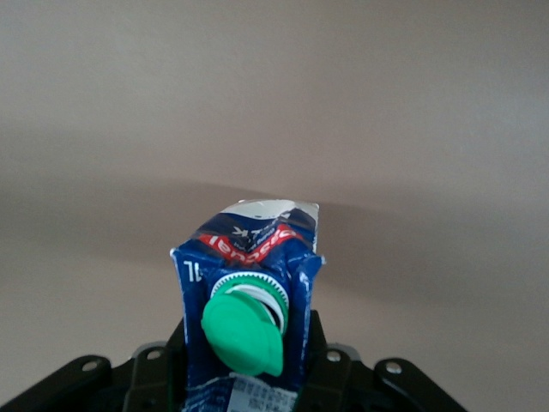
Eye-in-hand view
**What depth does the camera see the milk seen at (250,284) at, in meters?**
Around 0.126 m.

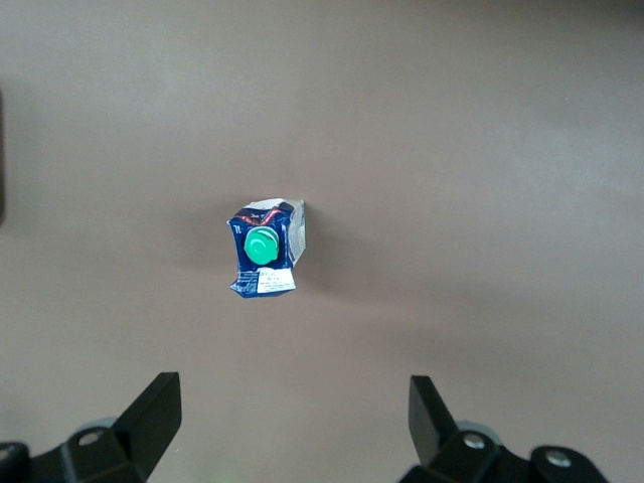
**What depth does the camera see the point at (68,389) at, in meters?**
Around 0.601 m.

